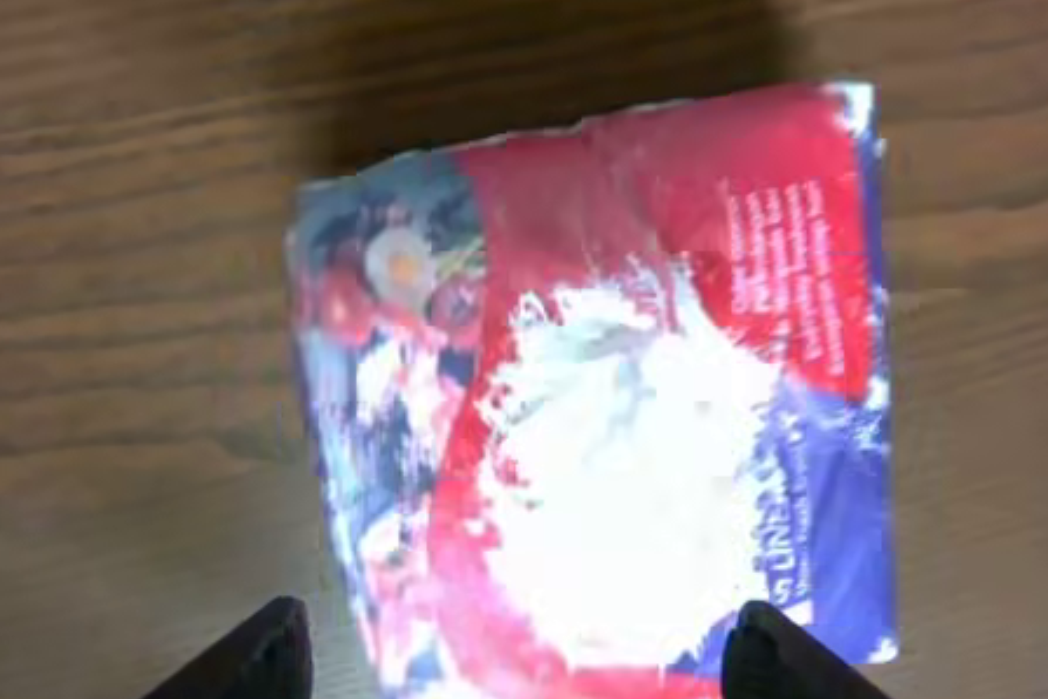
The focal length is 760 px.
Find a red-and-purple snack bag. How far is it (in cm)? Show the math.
Pixel: (591, 292)
Edges: (322, 477), (887, 375)
Span in pixels = sqrt((887 - 322)^2 + (477 - 375)^2) = 574 px
True span ≈ 11.2 cm
Depth = focal length * true span / span in pixels = 760 * 11.2 / 574 = 14.8 cm
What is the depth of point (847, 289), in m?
0.14
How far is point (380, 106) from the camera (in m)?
0.18
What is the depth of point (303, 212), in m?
0.14
